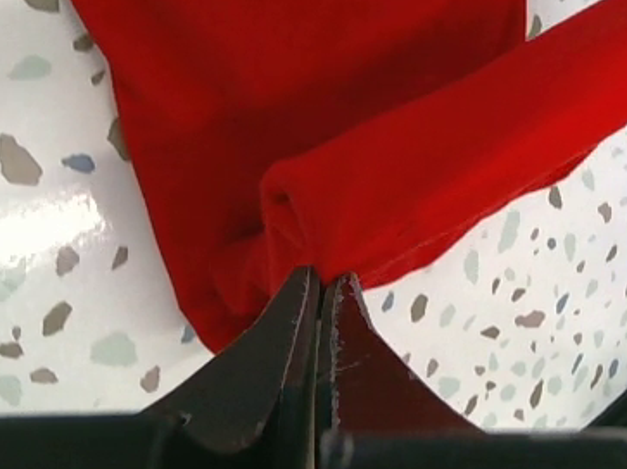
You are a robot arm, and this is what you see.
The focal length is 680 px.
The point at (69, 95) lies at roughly 0.248 m from the camera.
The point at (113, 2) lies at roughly 0.242 m from the camera.
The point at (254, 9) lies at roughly 0.272 m from the camera.
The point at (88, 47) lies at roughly 0.248 m from the camera.
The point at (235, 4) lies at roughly 0.265 m from the camera.
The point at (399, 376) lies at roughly 0.088 m from the camera.
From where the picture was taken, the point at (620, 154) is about 0.461 m away.
